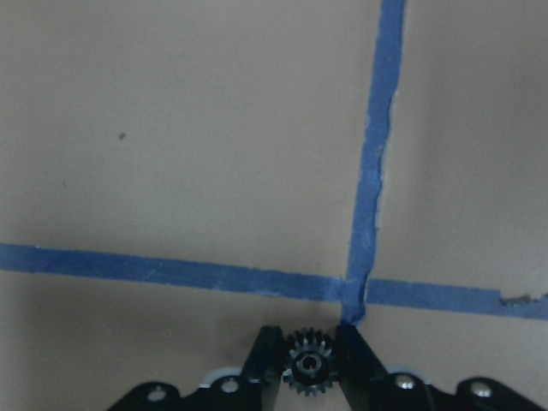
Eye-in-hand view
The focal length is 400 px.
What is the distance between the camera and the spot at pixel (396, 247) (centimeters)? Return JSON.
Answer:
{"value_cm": 15.0}
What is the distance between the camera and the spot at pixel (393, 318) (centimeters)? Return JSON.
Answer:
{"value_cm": 15.3}
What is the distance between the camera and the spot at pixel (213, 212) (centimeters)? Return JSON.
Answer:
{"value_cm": 14.9}
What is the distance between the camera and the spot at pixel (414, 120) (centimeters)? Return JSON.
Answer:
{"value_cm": 14.6}
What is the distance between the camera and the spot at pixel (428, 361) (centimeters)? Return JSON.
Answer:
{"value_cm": 15.5}
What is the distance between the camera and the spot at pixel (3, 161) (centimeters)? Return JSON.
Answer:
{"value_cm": 14.7}
